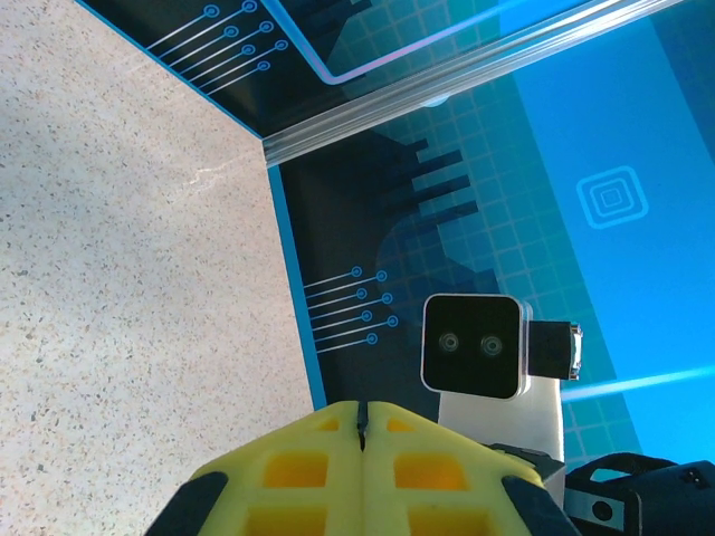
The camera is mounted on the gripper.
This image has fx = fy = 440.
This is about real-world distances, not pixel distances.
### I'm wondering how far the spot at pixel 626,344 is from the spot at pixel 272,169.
61 centimetres

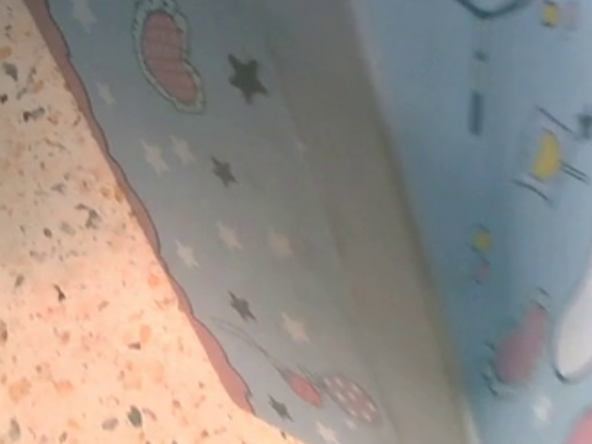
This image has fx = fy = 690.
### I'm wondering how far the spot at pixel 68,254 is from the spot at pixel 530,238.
8 centimetres

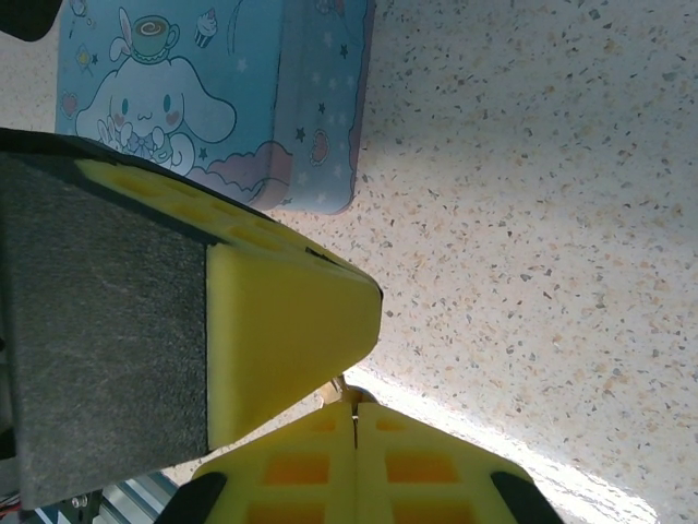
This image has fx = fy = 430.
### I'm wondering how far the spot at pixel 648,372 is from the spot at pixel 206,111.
22 centimetres

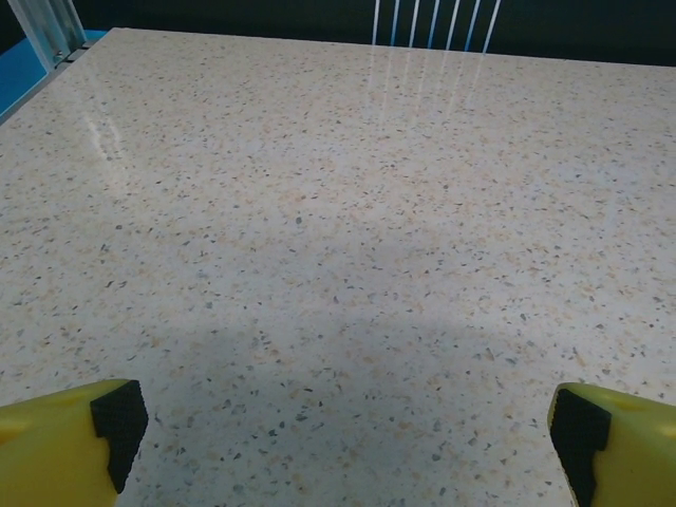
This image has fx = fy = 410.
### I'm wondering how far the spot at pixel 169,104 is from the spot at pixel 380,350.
25 centimetres

